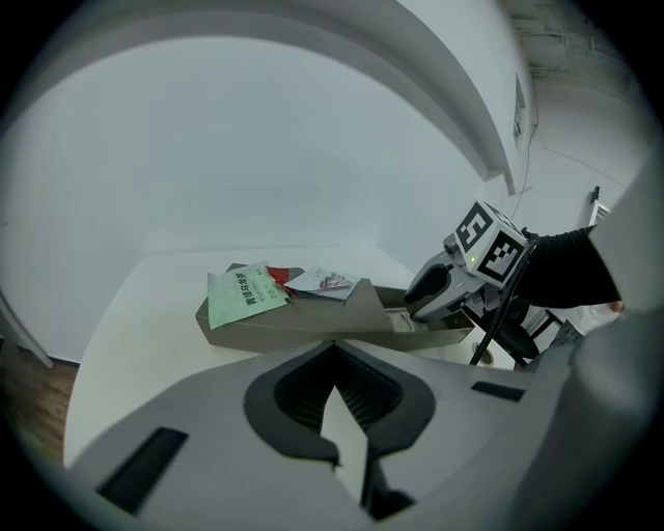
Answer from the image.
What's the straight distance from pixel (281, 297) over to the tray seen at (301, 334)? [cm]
5.5 cm.
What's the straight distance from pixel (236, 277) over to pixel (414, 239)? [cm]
79.4 cm.
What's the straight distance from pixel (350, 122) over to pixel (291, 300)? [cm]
48.4 cm.
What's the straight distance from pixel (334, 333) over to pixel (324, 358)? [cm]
8.4 cm.
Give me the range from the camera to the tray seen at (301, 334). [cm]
16.5 cm.
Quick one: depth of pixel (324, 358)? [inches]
3.5 in.
